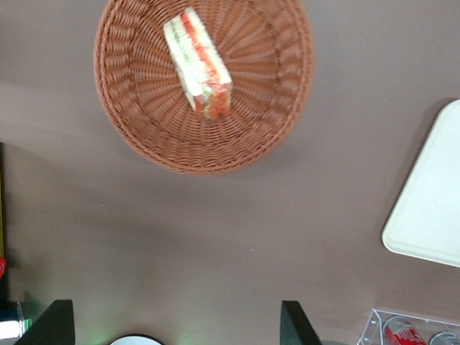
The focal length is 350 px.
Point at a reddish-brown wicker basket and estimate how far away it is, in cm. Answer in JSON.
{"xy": [266, 117], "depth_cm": 52.1}
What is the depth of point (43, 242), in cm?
64.1
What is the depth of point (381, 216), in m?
0.589
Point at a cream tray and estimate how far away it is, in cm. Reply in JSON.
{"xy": [451, 198], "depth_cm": 57.1}
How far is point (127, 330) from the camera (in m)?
0.712
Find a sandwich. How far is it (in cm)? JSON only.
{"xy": [197, 63], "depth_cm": 41.8}
